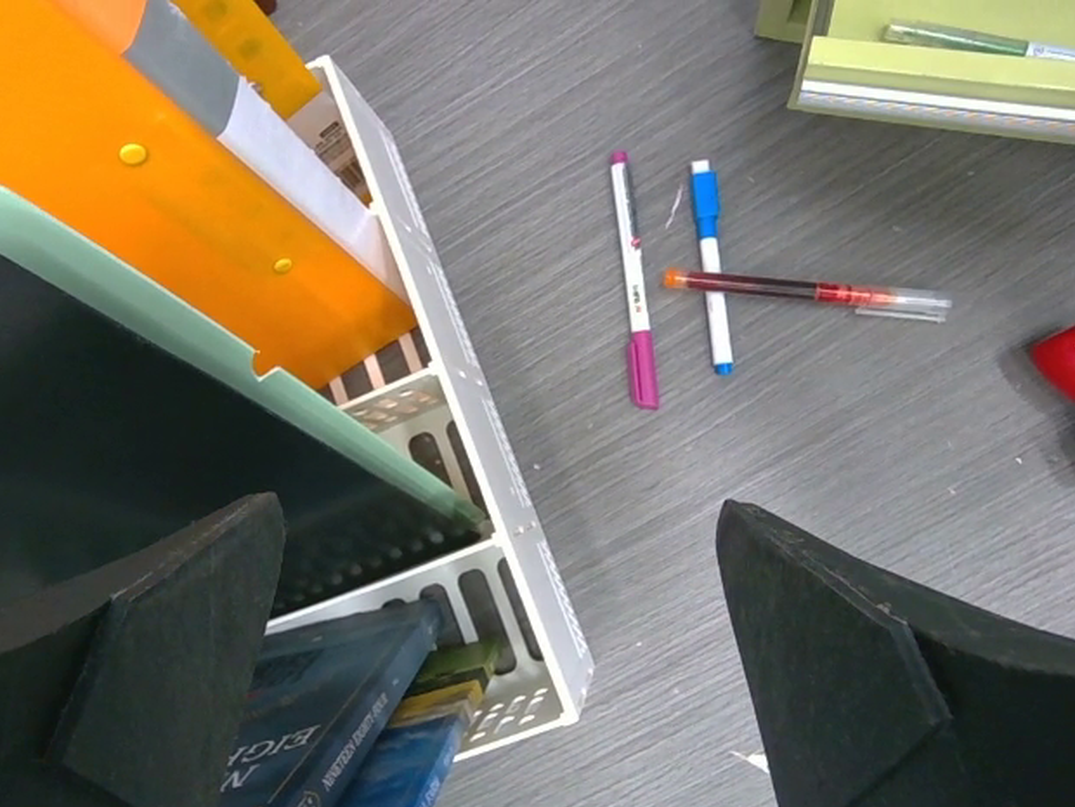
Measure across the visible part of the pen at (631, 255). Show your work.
True span ≈ 14.2 cm
Edges: (622, 151), (645, 408)
Apparent span = √((645 − 622)² + (408 − 151)²) = 258 px
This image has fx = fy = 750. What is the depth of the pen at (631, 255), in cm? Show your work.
Depth = focal length × true span / apparent span = 750 × 14.2 / 258 = 41.3 cm
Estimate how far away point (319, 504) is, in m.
0.300
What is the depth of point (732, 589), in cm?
13.9
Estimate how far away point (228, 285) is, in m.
0.310
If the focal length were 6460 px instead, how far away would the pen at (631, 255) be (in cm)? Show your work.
Depth = focal length × true span / apparent span = 6460 × 14.2 / 258 = 355.6 cm
